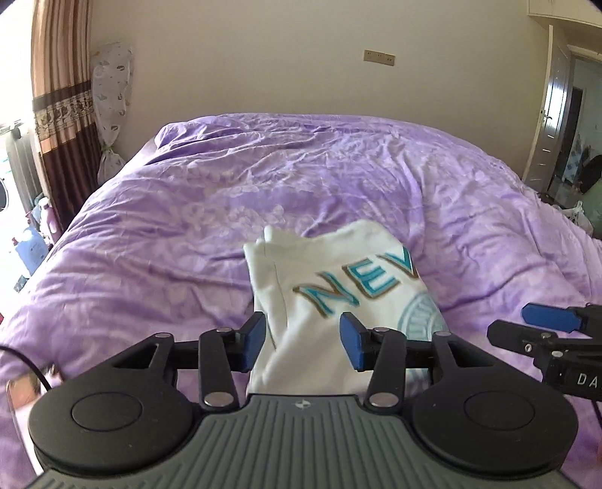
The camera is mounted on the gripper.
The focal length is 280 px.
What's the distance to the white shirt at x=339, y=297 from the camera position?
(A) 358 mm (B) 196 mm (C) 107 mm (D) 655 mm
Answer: (A) 358 mm
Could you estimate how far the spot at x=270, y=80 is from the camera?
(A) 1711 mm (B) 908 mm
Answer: (A) 1711 mm
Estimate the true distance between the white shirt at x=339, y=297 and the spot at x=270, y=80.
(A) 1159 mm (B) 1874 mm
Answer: (B) 1874 mm
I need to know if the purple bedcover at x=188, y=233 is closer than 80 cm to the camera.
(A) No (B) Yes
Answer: (B) Yes
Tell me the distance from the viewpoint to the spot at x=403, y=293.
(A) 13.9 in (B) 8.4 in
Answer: (A) 13.9 in
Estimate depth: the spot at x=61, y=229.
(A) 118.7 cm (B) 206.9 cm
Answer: (A) 118.7 cm
